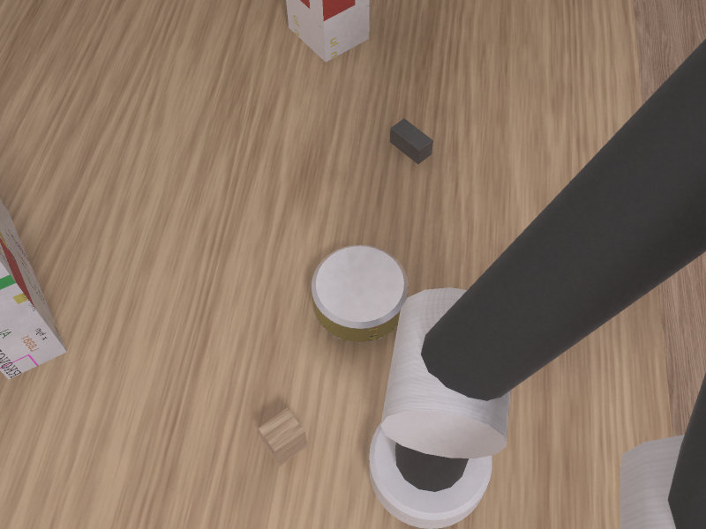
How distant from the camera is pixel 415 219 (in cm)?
75.3

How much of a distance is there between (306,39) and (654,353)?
0.500 m

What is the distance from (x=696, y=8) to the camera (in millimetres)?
2049

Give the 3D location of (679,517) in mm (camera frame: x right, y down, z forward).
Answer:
(106, 82, 253)

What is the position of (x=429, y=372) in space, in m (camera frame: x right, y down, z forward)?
(0.042, 0.060, 0.429)

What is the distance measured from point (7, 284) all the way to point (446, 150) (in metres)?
0.439

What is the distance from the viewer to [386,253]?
2.269ft

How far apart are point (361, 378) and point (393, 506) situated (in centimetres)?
12.2

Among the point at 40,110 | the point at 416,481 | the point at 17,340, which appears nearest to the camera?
the point at 416,481

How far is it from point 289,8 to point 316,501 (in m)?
0.541

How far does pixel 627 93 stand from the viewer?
0.840m

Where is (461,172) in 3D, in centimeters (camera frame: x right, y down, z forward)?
(11.0, -9.3, 78.4)

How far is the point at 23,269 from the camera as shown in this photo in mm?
659

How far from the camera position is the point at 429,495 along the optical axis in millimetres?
577

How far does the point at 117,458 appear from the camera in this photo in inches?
24.79

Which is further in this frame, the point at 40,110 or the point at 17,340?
the point at 40,110

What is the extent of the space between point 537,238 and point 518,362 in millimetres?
77

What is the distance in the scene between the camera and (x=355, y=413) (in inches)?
25.53

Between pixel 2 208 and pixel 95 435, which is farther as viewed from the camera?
pixel 2 208

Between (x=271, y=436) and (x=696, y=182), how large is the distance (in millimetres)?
425

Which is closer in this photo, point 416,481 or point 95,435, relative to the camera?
point 416,481

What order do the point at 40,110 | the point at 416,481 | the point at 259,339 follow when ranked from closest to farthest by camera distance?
the point at 416,481 → the point at 259,339 → the point at 40,110

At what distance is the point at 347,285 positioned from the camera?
2.212ft
